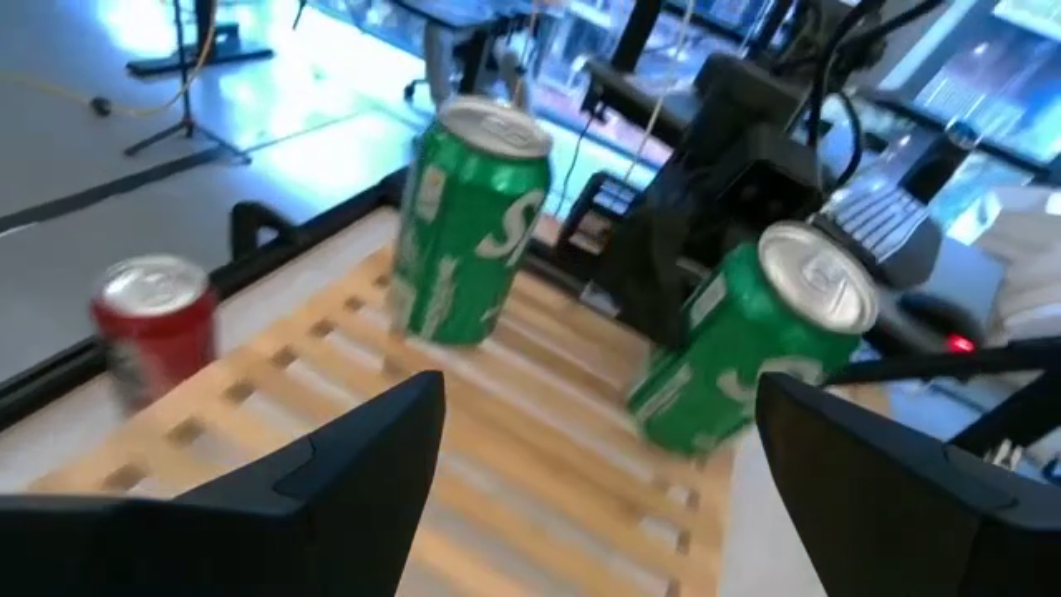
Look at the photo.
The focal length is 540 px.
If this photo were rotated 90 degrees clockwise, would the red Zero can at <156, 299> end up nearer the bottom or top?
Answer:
top
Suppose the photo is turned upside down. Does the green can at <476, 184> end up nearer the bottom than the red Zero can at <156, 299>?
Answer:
yes
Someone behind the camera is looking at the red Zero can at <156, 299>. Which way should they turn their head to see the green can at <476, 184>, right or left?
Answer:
right
